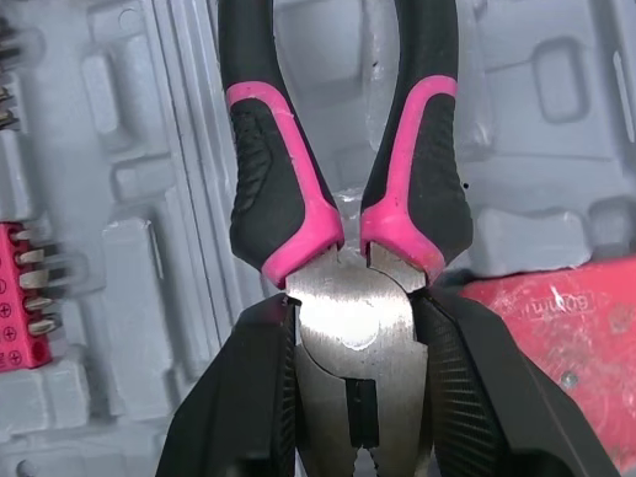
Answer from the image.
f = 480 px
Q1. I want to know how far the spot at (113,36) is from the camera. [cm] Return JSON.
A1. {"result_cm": 15.6}

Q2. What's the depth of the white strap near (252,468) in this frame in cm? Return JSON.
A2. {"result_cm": null}

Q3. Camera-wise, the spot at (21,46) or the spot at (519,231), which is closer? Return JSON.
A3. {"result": "spot at (519,231)"}

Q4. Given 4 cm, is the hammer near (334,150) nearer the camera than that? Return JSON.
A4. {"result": null}

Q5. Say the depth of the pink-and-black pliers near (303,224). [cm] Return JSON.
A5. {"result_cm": 8.6}

